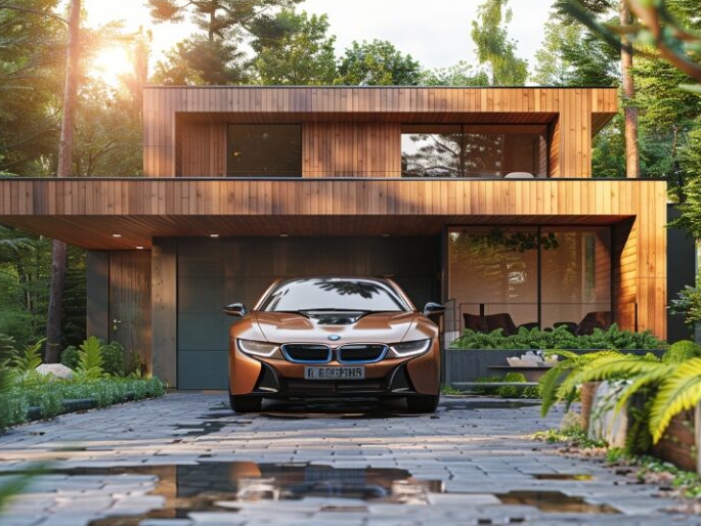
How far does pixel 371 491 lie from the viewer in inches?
182

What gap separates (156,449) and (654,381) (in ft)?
10.6

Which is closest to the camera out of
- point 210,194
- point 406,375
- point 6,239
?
point 406,375

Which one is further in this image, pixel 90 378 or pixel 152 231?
pixel 152 231

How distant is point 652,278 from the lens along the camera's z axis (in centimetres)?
1829

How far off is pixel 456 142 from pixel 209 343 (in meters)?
7.56

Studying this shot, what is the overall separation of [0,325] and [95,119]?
44.7 m

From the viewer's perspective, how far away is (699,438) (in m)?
4.70

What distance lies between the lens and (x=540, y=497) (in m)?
4.48

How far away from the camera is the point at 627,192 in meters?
18.2

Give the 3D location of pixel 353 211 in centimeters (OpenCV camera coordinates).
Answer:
(5, -93, 1775)

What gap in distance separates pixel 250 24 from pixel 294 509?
141 ft

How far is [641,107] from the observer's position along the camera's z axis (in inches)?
851

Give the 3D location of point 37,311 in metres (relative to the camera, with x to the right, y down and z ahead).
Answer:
(-13.55, 2.10, 42.55)

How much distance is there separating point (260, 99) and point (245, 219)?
16.4 ft

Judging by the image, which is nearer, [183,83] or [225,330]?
[225,330]

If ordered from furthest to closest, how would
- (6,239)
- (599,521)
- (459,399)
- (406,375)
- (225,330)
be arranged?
(6,239)
(225,330)
(459,399)
(406,375)
(599,521)

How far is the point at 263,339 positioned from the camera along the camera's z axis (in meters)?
9.72

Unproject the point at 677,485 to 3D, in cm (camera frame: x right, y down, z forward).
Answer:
(154, 105, 466)

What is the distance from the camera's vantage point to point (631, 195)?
18.2 meters

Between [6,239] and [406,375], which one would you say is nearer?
[406,375]

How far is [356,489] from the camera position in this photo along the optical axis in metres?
4.68

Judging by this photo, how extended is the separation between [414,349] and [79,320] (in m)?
29.7
